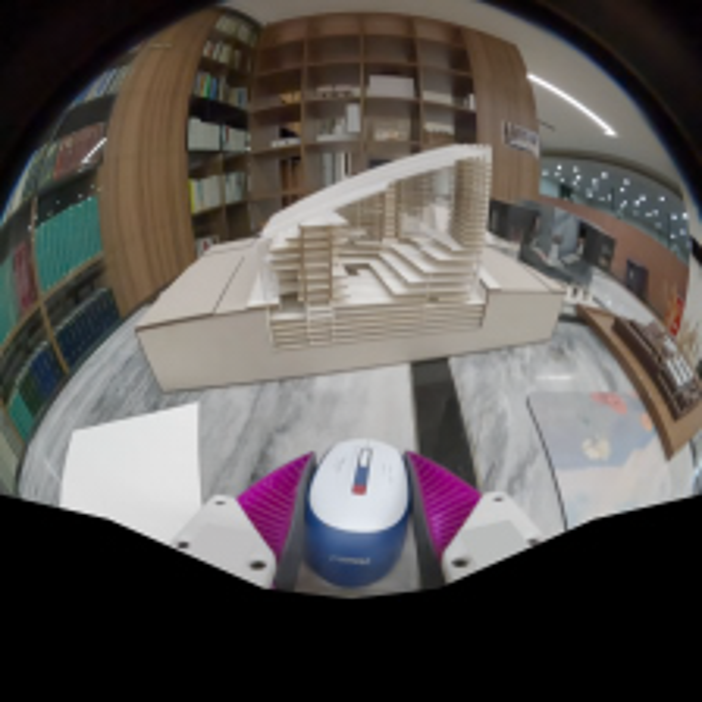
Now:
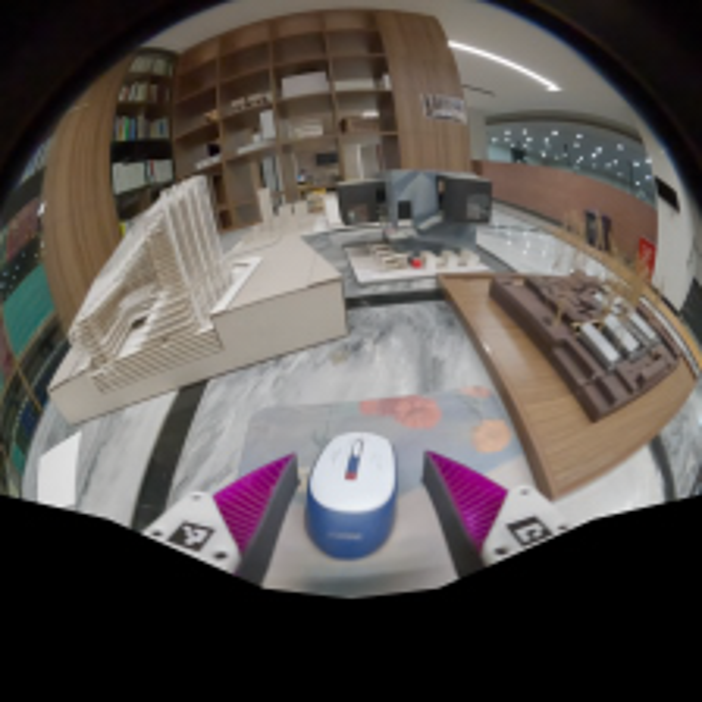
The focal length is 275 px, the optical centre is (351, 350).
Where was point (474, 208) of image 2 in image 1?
[604, 257]
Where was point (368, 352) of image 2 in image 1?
[570, 357]
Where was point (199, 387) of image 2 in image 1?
[438, 364]
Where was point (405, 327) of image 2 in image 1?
[579, 342]
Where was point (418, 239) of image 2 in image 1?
[560, 270]
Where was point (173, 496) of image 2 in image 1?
[488, 492]
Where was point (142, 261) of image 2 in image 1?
[366, 198]
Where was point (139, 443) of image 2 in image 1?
[381, 429]
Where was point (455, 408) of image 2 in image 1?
[629, 404]
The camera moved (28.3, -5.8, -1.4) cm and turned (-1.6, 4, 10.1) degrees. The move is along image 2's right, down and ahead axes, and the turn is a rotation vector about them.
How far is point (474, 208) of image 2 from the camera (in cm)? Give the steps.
Match in image 1: (604, 257)
Lens distortion: too large to triangulate
Depth by eye ≈ 43.5 cm
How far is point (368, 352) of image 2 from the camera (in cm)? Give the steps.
Match in image 1: (570, 357)
Lens distortion: too large to triangulate
Depth by eye ≈ 35.0 cm
